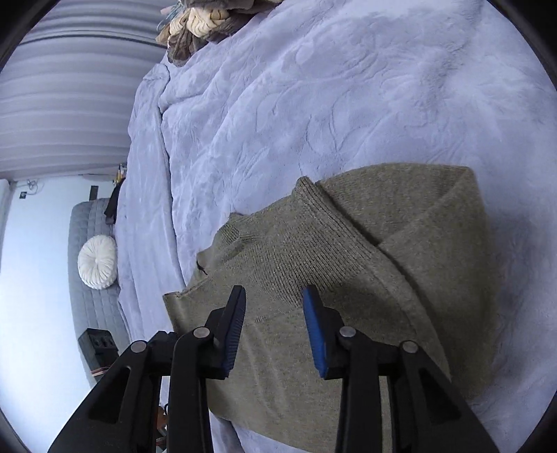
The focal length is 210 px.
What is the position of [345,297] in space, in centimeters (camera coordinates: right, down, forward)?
(4.8, 3.9, 13.3)

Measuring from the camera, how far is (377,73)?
0.308 ft

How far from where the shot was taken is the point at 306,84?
0.433 ft

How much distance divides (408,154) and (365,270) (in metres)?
0.07

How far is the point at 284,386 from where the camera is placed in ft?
0.60

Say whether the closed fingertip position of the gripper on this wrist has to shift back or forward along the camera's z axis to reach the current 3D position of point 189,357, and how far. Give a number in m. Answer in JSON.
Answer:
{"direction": "back", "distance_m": 0.064}

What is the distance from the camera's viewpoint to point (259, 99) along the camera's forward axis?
6.81 inches

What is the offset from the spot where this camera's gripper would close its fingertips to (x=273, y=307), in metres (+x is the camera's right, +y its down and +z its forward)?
(-0.001, 0.026, 0.056)

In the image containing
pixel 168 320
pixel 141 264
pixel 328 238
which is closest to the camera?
pixel 328 238

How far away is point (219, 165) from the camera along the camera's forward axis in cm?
23.6

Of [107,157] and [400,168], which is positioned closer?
[400,168]

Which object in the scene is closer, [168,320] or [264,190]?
[264,190]

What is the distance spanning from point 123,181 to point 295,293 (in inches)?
65.68

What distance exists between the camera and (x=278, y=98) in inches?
6.10

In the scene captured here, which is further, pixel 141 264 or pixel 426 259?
pixel 141 264

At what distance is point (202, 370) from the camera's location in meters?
0.07

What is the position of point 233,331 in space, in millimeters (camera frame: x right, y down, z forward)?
(-18, 43, 90)

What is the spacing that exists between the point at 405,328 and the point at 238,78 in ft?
0.97

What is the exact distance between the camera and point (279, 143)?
0.16 metres

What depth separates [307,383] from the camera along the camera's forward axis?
0.533ft

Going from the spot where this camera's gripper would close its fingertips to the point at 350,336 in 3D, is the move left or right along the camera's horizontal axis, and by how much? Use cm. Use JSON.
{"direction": "right", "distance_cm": 3.1}

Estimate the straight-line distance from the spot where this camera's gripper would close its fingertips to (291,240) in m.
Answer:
0.05

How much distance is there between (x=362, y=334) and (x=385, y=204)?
0.08 metres

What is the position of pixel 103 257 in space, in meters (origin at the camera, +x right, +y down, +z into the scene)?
(-1.093, 0.124, 1.062)

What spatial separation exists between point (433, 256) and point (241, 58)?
0.29 meters

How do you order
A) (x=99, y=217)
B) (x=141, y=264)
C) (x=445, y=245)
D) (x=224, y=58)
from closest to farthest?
(x=445, y=245) < (x=224, y=58) < (x=141, y=264) < (x=99, y=217)

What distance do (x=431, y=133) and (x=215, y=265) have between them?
0.812 ft
